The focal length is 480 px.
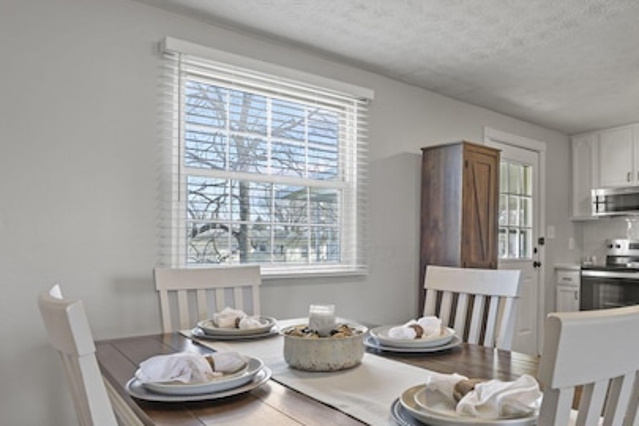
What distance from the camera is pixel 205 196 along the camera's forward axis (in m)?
2.80

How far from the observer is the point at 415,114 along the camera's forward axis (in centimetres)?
367

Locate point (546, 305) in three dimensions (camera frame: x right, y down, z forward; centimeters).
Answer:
(230, 93, 454)

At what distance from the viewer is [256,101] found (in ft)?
9.80

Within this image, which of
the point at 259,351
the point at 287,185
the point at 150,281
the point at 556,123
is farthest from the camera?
the point at 556,123

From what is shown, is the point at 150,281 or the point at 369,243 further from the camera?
the point at 369,243

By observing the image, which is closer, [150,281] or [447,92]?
[150,281]

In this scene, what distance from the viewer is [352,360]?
4.31 ft

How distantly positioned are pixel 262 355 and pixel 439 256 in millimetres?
2139

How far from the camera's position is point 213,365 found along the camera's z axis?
1239 millimetres

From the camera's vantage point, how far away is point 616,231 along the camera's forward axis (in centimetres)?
472

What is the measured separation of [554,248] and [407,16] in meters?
3.18

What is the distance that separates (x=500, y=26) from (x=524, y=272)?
8.25 ft

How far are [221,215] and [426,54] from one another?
1641 mm

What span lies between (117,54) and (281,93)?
889mm

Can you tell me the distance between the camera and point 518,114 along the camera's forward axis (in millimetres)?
4329

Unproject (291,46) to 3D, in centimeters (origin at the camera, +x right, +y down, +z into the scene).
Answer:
(-15, -101, 310)

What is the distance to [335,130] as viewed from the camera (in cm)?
328

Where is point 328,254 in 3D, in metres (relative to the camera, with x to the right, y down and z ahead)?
(0.08, 0.28, 3.20)

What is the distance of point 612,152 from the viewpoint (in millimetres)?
4582

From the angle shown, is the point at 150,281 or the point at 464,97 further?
the point at 464,97

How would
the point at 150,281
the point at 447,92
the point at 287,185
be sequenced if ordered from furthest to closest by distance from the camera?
1. the point at 447,92
2. the point at 287,185
3. the point at 150,281

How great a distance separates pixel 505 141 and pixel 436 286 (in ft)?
8.86
